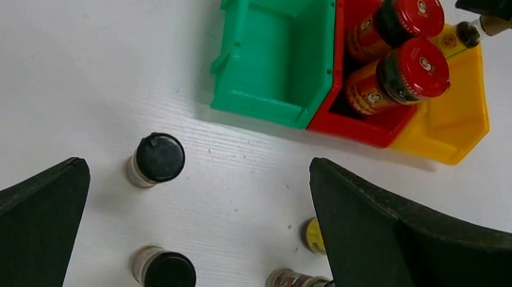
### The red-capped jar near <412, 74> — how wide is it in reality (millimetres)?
I'd say 57 mm.

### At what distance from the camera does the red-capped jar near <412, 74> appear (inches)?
14.3 in or so.

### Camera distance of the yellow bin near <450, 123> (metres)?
The camera is 0.513 m from the yellow bin near <450, 123>.

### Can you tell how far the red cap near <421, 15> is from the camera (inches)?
I'd estimate 15.3 in.

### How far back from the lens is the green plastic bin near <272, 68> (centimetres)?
Somewhere near 47.4 cm.

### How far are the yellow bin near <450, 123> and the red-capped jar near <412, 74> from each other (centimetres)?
Estimated: 20.6 cm.

